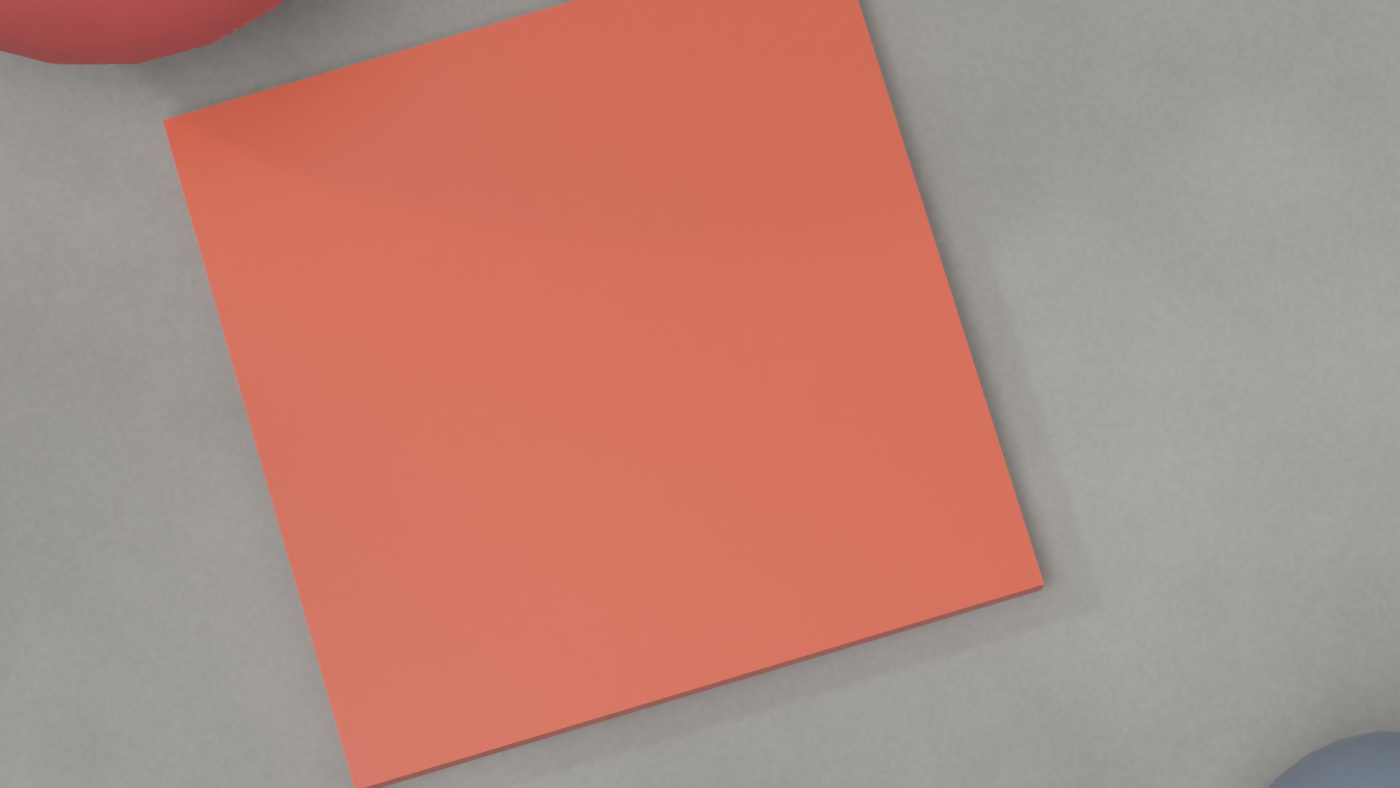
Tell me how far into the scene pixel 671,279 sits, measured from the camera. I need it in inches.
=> 23.0 inches
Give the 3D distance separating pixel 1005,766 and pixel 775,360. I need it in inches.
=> 2.2 inches
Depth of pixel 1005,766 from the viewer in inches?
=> 22.7 inches
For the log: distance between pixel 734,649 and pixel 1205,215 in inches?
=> 3.2 inches
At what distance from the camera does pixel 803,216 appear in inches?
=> 23.1 inches
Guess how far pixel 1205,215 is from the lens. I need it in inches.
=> 23.2 inches
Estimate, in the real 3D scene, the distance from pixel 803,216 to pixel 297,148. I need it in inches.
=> 2.5 inches
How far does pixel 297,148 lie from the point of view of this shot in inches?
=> 23.1 inches
